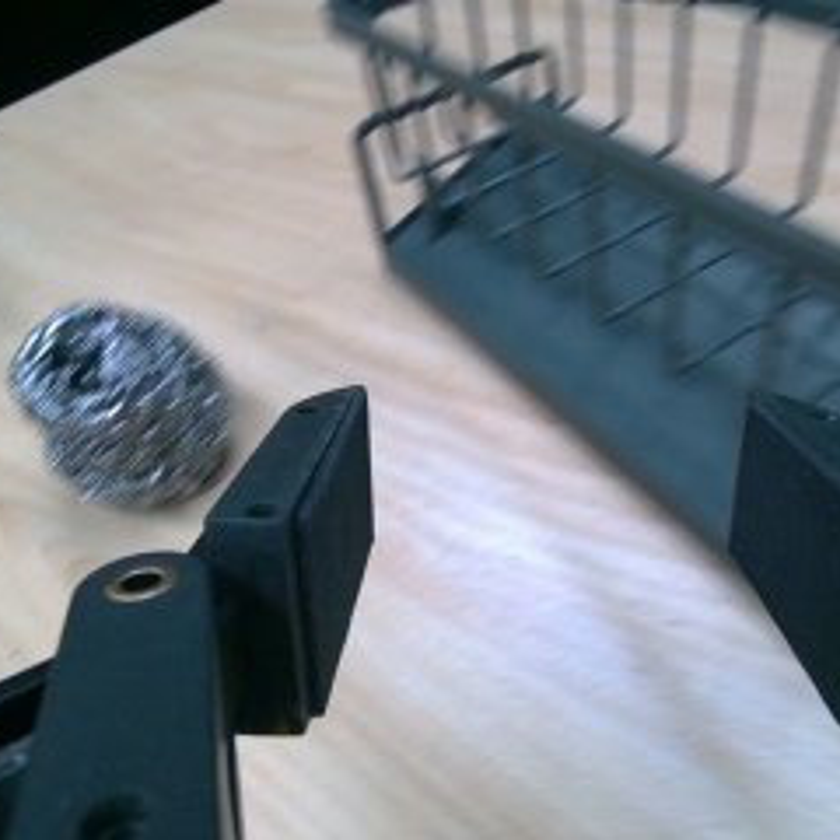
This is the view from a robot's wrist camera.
What's the minimum gripper opening that fits around the shiny steel-wool scrubber near (127,400)? Approximately 6.5 cm.
